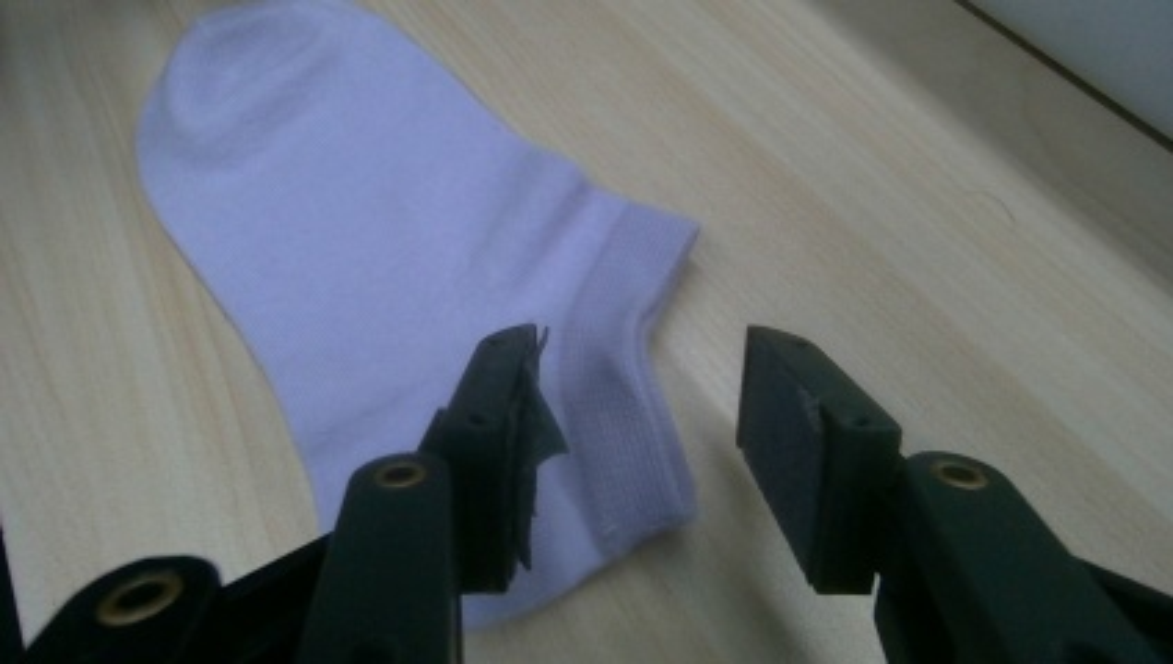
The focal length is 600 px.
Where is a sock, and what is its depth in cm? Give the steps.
Location: (385, 231)
Opposite edges: (307, 474), (526, 141)
Size in pixels = √((526 - 307)² + (474 - 141)²) = 399 px
Real size ≈ 9.5 cm
Distance from the camera = focal length × real size / size in pixels = 600 × 9.5 / 399 = 14.3 cm
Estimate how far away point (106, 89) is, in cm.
18.1
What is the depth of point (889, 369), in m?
0.125
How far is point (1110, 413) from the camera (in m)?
0.117
